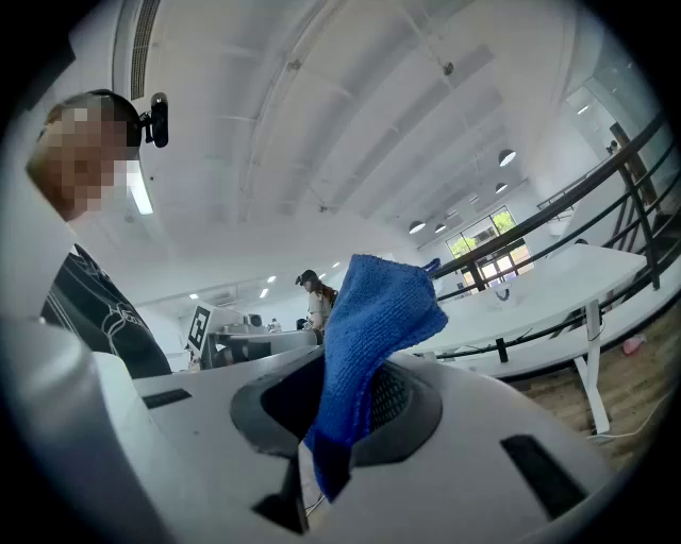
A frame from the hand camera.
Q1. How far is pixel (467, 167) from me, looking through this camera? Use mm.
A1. approximately 3973 mm

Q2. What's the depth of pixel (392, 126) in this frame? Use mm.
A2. approximately 2687 mm

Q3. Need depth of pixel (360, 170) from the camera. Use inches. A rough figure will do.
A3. approximately 145 in

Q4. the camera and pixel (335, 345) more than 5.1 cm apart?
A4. yes

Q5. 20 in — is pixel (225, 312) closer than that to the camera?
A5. yes

